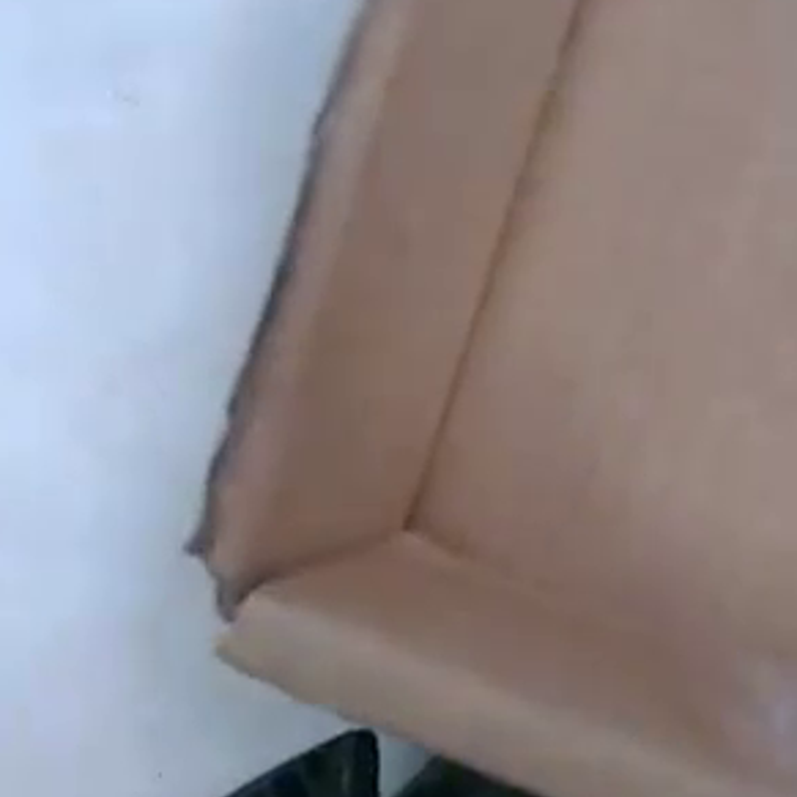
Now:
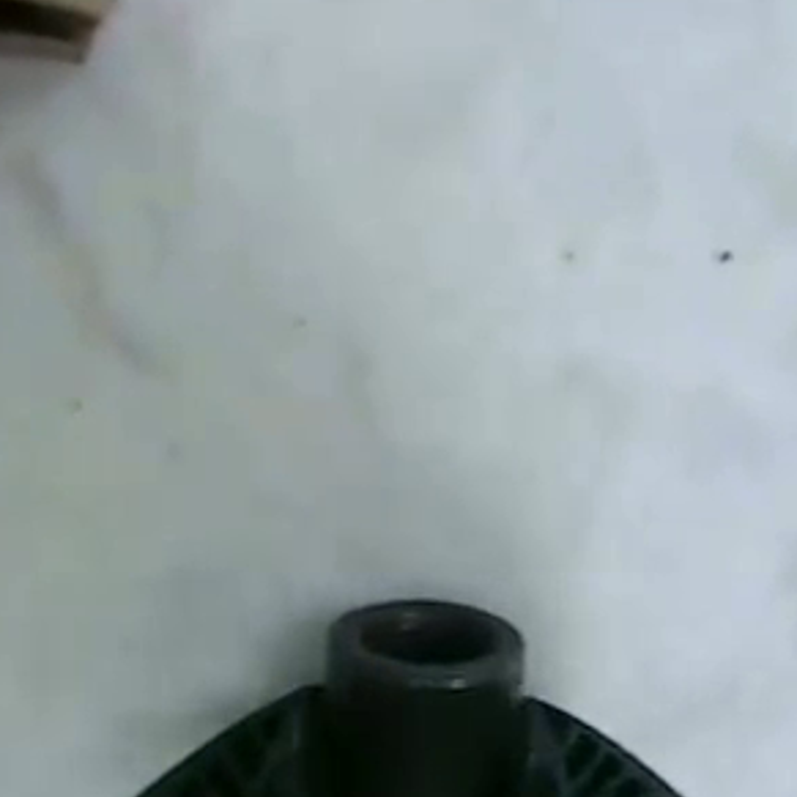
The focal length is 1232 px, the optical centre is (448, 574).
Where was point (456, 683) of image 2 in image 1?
moved
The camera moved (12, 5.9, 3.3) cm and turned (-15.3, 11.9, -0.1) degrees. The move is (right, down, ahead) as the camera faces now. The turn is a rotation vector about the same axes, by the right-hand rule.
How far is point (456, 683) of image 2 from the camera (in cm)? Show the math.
Match in image 1: it moved, so can't triangulate
Estimated depth ~ 11.7 cm
